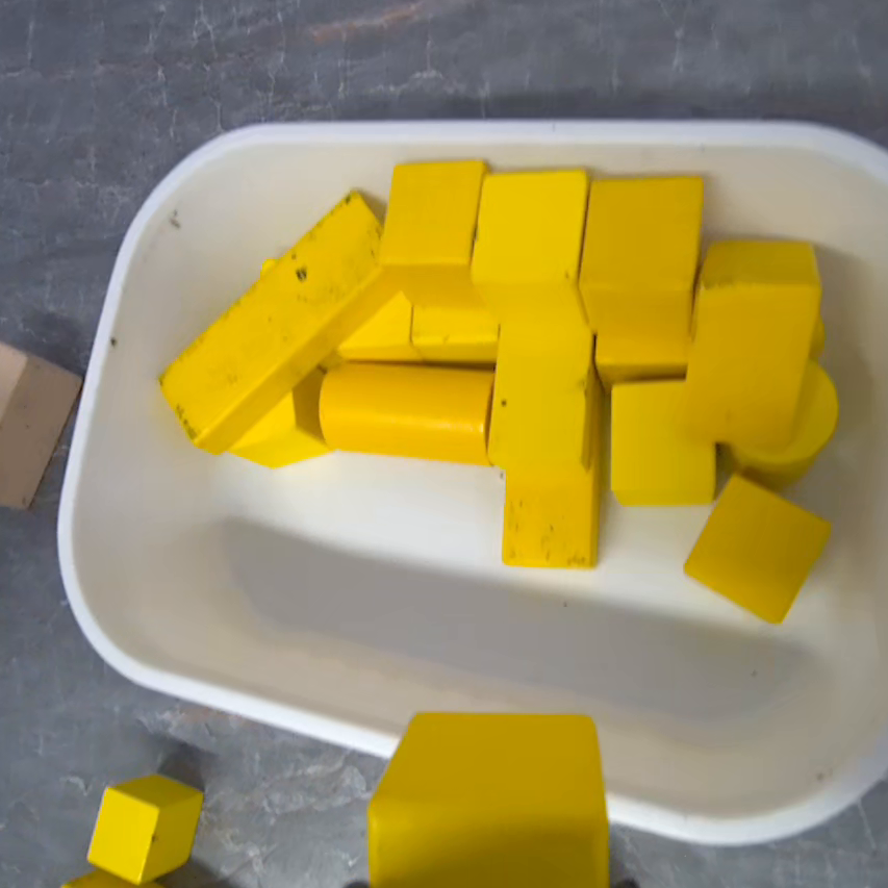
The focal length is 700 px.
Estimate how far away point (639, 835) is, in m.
0.22
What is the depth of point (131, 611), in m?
0.22
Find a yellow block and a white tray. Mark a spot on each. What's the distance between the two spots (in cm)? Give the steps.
Yellow block: pixel (491, 793), depth ~ 9.0 cm
White tray: pixel (311, 593), depth ~ 26.0 cm
Offset in the image plane ~ 6.4 cm
Depth offset = 26.0 - 9.0 = 17.0 cm
Total distance = sqrt(offset in the image plane**2 + depth offset**2) = sqrt(6.4**2 + 17.0**2) = 18.2 cm
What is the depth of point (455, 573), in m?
0.25
